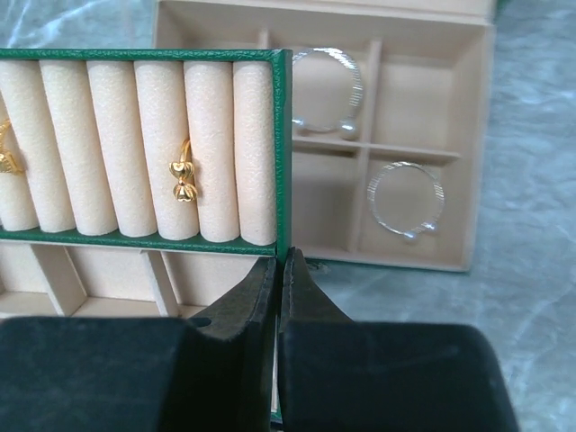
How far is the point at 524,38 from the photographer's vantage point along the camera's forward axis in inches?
11.41

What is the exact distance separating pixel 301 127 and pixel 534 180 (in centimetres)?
20.0

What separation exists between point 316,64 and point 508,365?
0.30 meters

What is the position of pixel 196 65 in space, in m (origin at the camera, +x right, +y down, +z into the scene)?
(-0.031, -0.046, 0.110)

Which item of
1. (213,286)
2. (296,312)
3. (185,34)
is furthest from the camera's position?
(185,34)

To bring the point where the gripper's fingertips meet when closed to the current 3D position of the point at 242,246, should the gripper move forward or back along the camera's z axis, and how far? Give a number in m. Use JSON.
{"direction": "back", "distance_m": 0.020}

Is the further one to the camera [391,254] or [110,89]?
[391,254]

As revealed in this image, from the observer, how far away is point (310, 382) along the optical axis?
0.03 meters

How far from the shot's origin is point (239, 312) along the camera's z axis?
8.2 cm

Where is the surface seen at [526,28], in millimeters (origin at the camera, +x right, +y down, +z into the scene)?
(191, -154, 290)

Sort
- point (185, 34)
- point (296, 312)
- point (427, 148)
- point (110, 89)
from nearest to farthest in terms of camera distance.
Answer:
1. point (296, 312)
2. point (110, 89)
3. point (185, 34)
4. point (427, 148)

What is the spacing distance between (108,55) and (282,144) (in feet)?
0.20

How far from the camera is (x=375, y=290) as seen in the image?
0.981 feet

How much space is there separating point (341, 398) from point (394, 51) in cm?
30.2

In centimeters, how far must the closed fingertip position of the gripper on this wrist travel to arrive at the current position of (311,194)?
14.2

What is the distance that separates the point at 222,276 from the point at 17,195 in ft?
0.27

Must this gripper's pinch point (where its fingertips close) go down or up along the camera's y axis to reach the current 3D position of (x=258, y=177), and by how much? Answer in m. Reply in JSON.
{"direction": "up", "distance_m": 0.031}

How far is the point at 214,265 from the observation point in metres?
0.15

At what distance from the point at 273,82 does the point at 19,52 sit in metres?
0.08

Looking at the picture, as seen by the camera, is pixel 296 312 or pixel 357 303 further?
pixel 357 303

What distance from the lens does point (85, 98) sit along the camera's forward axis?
11.9 centimetres

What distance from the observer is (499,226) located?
296 mm

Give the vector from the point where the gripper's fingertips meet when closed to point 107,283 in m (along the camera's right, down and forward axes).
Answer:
(-0.082, 0.014, 0.015)

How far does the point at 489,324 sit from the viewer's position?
29.9 cm

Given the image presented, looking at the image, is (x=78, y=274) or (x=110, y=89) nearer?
(x=110, y=89)

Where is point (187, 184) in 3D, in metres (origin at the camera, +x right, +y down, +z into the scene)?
(-0.037, -0.010, 0.122)

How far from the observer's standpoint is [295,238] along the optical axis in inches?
11.50
